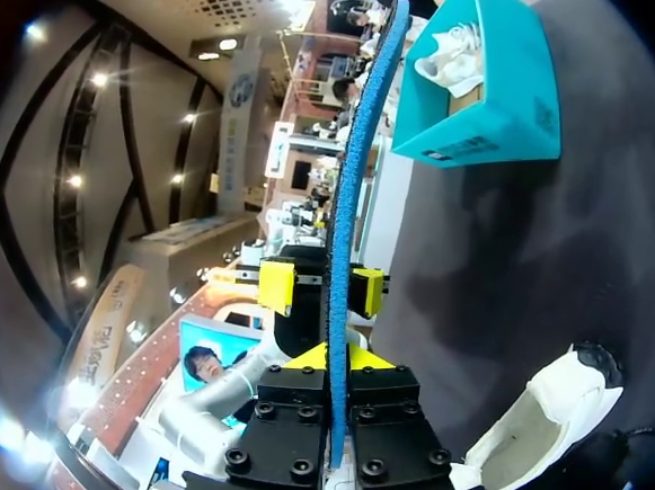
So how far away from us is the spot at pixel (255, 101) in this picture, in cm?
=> 547.1 centimetres.
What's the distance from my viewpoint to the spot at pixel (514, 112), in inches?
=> 6.4 inches.
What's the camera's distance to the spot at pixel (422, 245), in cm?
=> 58.9 centimetres.
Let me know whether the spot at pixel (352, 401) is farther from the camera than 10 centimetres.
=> No.
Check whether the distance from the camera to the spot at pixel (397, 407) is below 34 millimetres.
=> No.
